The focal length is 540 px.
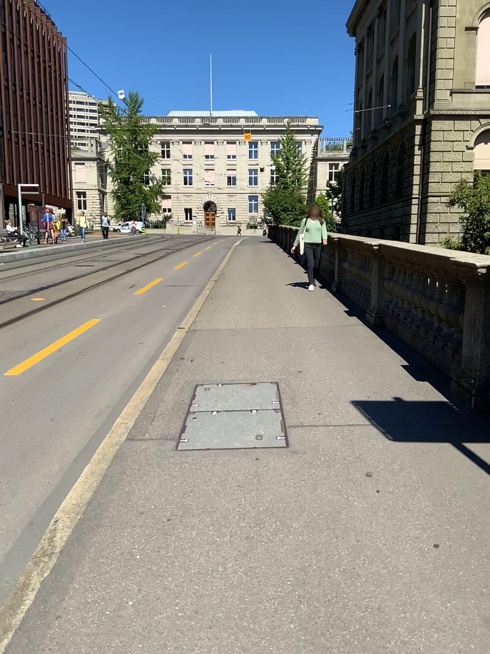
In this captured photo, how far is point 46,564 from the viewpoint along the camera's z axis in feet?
7.52

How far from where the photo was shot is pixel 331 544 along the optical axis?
2359 mm

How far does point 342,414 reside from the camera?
3951 millimetres

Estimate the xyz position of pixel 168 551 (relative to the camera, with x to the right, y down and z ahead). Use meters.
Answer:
(-0.33, 0.98, 2.34)

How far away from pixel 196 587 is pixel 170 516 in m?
0.56

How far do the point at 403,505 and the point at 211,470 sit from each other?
1068 millimetres

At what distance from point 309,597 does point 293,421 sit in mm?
1814

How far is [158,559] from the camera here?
2293mm

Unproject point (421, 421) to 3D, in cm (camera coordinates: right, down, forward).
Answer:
(122, 67, 378)

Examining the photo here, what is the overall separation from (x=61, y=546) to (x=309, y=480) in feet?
4.23

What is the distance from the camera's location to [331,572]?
2.17 metres

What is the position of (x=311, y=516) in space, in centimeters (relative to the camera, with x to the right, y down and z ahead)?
(31, 91, 259)

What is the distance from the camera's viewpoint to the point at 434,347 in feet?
16.2

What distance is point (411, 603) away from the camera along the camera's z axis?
199cm

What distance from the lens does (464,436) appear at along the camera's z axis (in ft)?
11.4

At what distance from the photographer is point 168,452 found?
3.37 metres
